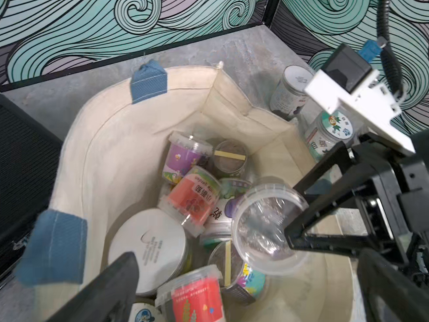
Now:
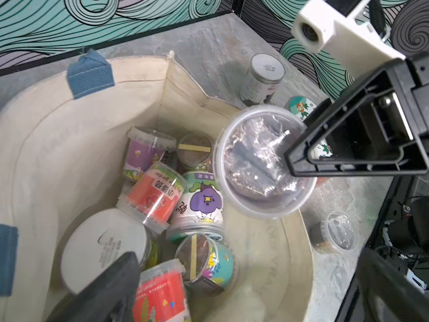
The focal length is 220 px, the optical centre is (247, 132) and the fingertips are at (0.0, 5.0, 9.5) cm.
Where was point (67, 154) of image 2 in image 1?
[119, 154]
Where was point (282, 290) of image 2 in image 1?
[319, 307]
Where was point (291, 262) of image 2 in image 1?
[327, 279]
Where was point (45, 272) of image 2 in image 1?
[98, 265]
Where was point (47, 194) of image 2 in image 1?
[102, 191]
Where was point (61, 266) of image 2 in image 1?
[108, 260]
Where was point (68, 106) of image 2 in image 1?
[127, 109]
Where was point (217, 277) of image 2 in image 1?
[250, 286]
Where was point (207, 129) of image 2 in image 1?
[244, 137]
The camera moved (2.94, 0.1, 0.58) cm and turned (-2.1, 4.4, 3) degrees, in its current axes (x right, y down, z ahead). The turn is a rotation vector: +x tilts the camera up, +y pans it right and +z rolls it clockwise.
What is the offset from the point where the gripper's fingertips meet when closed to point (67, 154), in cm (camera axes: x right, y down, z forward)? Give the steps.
Same point in image 1: (119, 154)
Lens distortion: small
Corrected for the turn = (119, 154) rotated by (2.1, -4.4, -3) degrees = (97, 154)
Disparity in x = 97 − 67 = 30 px
Pixels from centre = 97 − 247 = -150 px
Depth = (focal length × move right − pixels from centre × move ahead) / disparity = (220 × 2.94 − (-150) × 0.58) / 30 = (646.8 − (-87)) / 30 = 733.8 / 30 = 24.5 cm
Right of the camera ≈ -20.2 cm
Down from the camera ≈ 2.3 cm
From the fingertips = (right, down, depth) − fingertips = (-20.2, 2.3, 24.5) − (0.0, 5.0, 9.5) = (-20.2, -2.7, 15.0) cm
If I closed now, would that point be between the fingertips? no
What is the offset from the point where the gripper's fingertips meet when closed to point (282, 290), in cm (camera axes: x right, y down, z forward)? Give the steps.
Same point in image 1: (319, 307)
Lens distortion: small
Corrected for the turn = (319, 307) rotated by (2.1, -4.4, -3) degrees = (307, 287)
Disparity in x = 307 − 282 = 25 px
Pixels from centre = 307 − 247 = 60 px
Depth = (focal length × move right − pixels from centre × move ahead) / disparity = (220 × 2.94 − 60 × 0.58) / 25 = (646.8 − 34.8) / 25 = 612 / 25 = 24.5 cm
Right of the camera ≈ 3.9 cm
Down from the camera ≈ 16.5 cm
From the fingertips = (right, down, depth) − fingertips = (3.9, 16.5, 24.5) − (0.0, 5.0, 9.5) = (3.9, 11.5, 15.0) cm
If I closed now, would that point be between the fingertips? no
